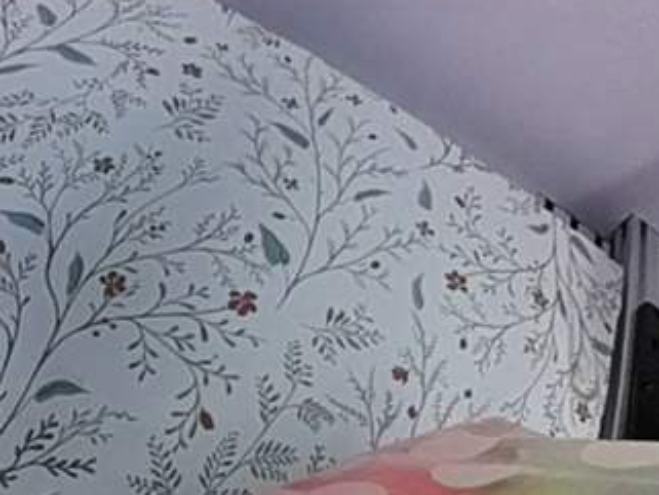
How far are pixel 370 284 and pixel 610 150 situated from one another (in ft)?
1.01

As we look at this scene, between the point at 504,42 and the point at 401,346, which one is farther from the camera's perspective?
the point at 504,42

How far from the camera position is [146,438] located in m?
0.33

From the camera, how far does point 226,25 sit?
56.9cm

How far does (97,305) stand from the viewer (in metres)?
0.36

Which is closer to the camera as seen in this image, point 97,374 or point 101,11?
point 97,374

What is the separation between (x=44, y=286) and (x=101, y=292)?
0.03 metres

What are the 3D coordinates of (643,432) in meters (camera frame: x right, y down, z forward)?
(0.233, 0.127, 0.467)

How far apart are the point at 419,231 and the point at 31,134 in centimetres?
27.5

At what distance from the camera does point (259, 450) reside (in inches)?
13.78

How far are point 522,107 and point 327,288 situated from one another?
11.63 inches

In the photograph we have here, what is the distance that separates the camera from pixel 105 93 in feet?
1.53

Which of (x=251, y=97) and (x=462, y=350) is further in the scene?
(x=251, y=97)

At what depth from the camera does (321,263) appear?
446 millimetres

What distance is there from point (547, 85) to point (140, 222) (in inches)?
14.96

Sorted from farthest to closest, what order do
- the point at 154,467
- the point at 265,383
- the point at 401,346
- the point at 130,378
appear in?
the point at 401,346
the point at 265,383
the point at 130,378
the point at 154,467

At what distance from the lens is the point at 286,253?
43.9 cm

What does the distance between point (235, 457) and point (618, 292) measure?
375 millimetres

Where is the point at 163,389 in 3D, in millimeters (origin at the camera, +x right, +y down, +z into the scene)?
(-86, 73, 349)

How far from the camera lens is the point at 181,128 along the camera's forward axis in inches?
18.60

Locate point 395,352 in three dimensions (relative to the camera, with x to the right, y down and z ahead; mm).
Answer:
(41, 64, 427)

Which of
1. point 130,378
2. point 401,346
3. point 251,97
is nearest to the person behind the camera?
point 130,378

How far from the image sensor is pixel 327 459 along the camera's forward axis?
0.36m
